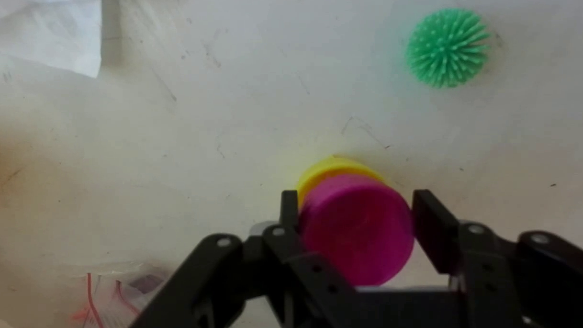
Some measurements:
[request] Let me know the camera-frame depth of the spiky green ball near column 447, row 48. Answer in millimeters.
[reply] 171 millimeters
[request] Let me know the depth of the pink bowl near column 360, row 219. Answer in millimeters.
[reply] 181 millimeters
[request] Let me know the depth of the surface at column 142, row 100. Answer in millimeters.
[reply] 190 millimeters
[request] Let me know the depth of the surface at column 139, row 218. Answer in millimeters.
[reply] 221 millimeters
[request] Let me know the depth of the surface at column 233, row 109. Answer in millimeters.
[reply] 197 millimeters
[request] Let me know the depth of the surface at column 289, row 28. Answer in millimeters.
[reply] 182 millimeters
